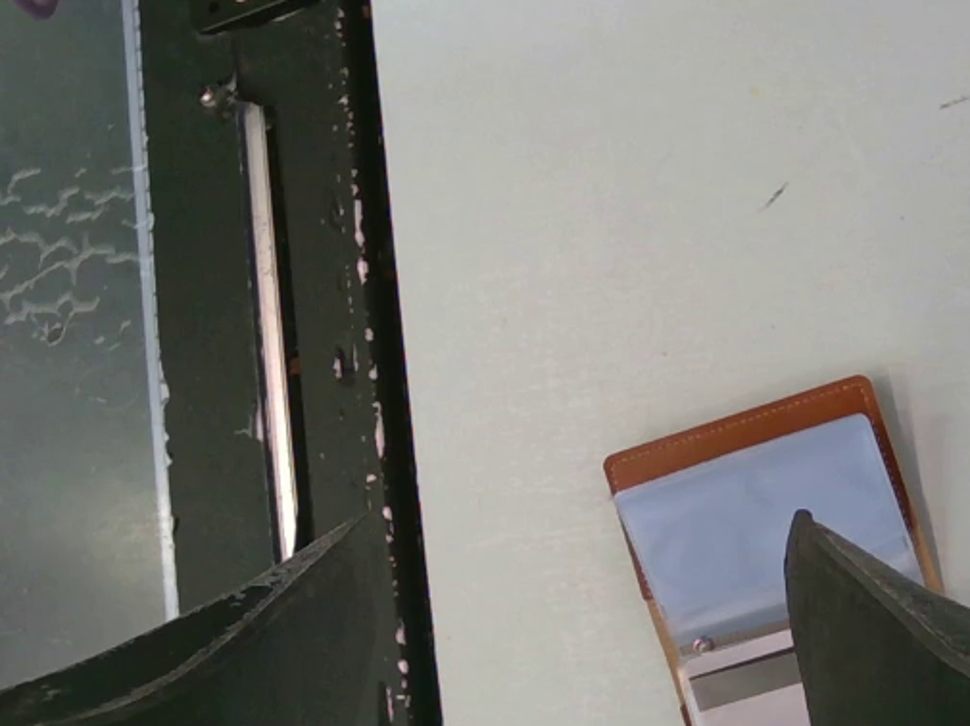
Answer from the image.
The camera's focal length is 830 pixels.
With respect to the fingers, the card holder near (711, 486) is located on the right.
